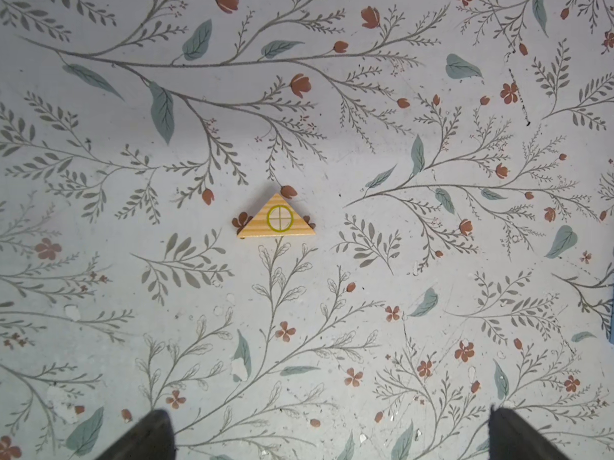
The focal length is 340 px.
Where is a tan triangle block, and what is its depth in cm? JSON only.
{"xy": [276, 222], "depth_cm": 23.7}
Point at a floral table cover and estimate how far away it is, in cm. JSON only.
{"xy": [402, 94], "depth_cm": 26.5}
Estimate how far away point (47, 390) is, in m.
0.228
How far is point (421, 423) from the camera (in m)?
0.270
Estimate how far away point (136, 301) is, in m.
0.236
